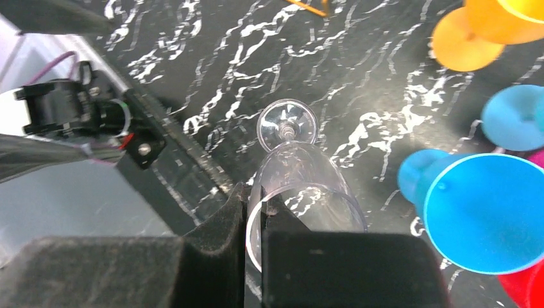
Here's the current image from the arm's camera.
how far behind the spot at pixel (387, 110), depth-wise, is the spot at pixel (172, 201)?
My estimate is 0.115 m.
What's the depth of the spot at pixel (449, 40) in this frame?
The camera is 0.328 m from the spot at pixel (449, 40).
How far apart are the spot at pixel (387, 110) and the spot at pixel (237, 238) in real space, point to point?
Estimated: 0.331 m.
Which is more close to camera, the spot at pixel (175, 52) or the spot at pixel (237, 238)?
The spot at pixel (237, 238) is nearer the lens.
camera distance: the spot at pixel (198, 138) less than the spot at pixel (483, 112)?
no
